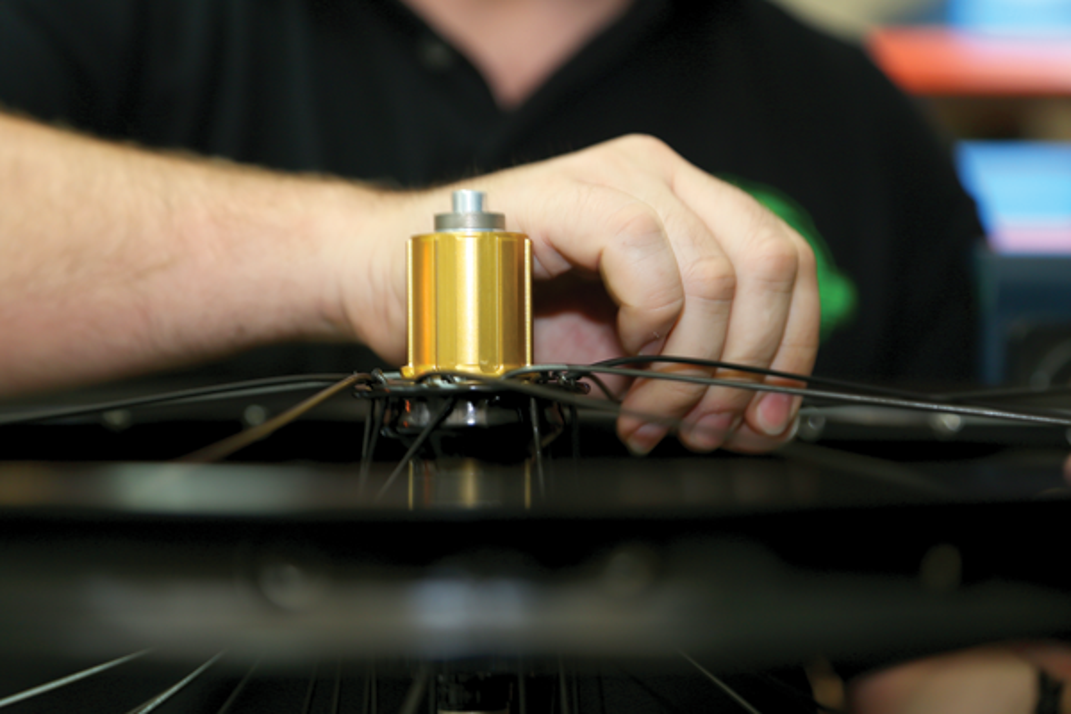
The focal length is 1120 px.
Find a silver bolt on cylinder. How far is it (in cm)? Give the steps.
Position in the image: (470, 215)
Opposite edges: (436, 215), (504, 216)
Size in pixels = sqrt((504 - 436)^2 + (216 - 215)^2) = 68 px
Physical size: about 1.8 cm
Depth = focal length * physical size / size in pixels = 1120 * 1.8 / 68 = 29.6 cm
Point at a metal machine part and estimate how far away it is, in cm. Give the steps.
Position in the image: (470, 293)
Opposite edges: (466, 372), (473, 191)
Size in pixels = sqrt((473 - 466)^2 + (372 - 191)^2) = 181 px
Physical size: about 4.8 cm
Depth = focal length * physical size / size in pixels = 1120 * 4.8 / 181 = 29.7 cm
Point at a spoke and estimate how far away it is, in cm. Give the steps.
Position in the image: (266, 425)
Opposite edges: (182, 463), (366, 375)
Size in pixels = sqrt((366 - 182)^2 + (463 - 375)^2) = 204 px
Physical size: about 6.4 cm
Depth = focal length * physical size / size in pixels = 1120 * 6.4 / 204 = 35.1 cm
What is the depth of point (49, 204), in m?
0.47
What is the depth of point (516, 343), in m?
0.30
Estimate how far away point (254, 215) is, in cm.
47.7
